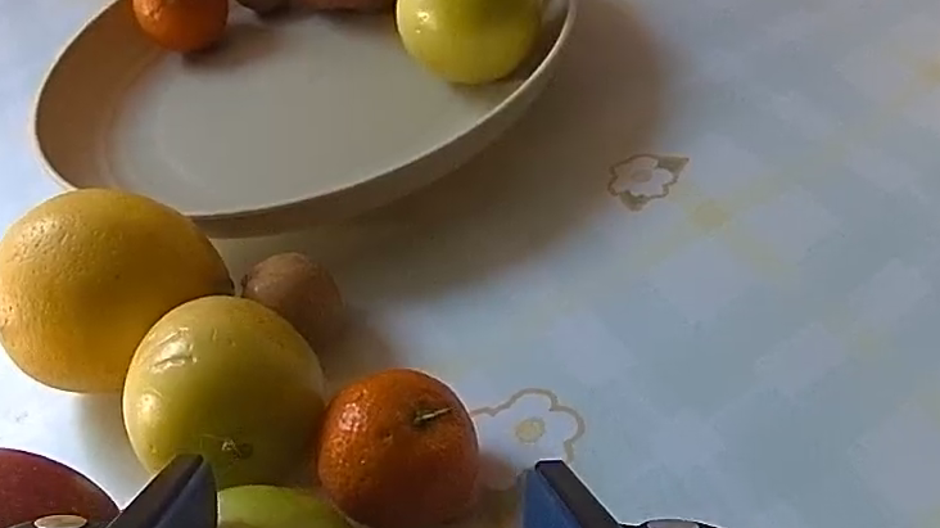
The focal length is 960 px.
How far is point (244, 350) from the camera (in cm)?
20.5
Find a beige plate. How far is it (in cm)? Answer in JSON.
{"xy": [298, 122], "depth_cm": 32.6}
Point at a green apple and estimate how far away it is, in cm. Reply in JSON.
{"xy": [469, 7], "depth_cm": 29.1}
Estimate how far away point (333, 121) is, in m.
0.32
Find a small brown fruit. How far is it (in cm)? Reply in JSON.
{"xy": [290, 284], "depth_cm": 24.2}
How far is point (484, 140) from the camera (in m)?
0.28
